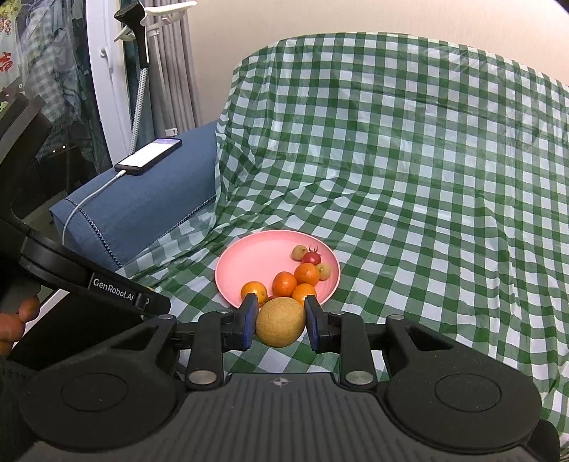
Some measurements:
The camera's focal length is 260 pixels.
In camera coordinates, the rough tan round fruit near (x=281, y=322) has a depth of 11.8 cm.
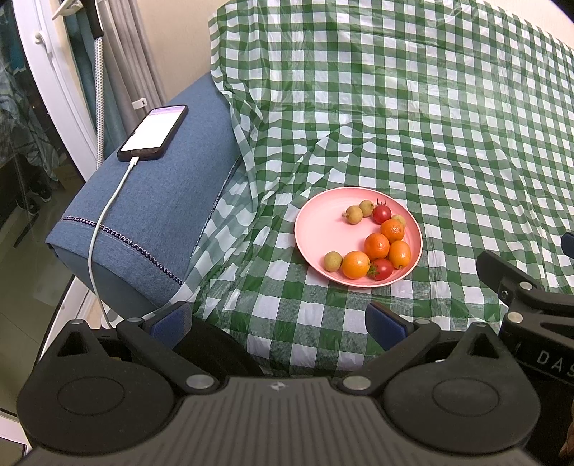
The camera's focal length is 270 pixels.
In camera coordinates, the blue fabric armrest near (x=158, y=215) has a depth of 30.0 cm.
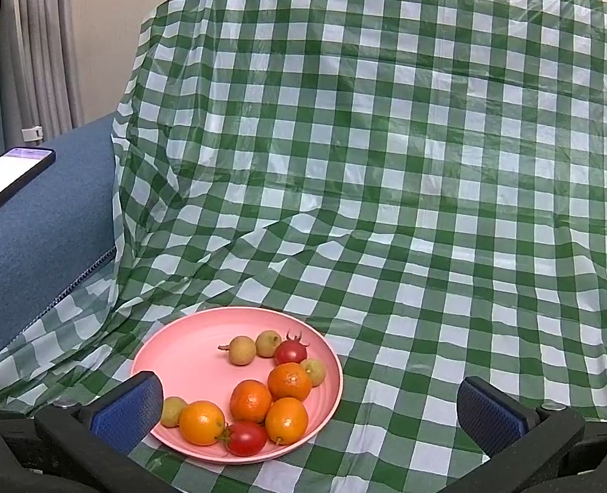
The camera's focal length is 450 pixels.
In camera coordinates, the round pink plastic plate near (x=176, y=350) has a depth of 44.6 cm.
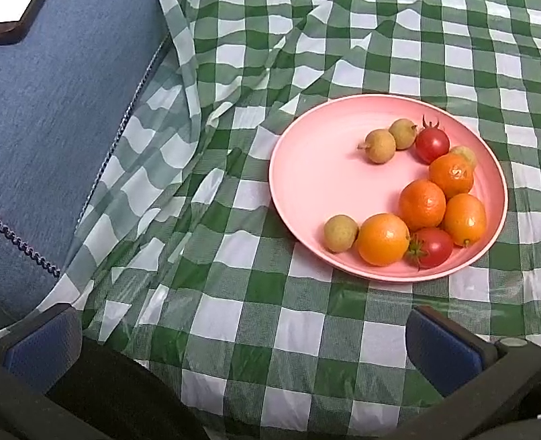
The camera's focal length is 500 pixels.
In camera coordinates, the blue armrest near (x=5, y=156) has a depth of 28.3 cm.
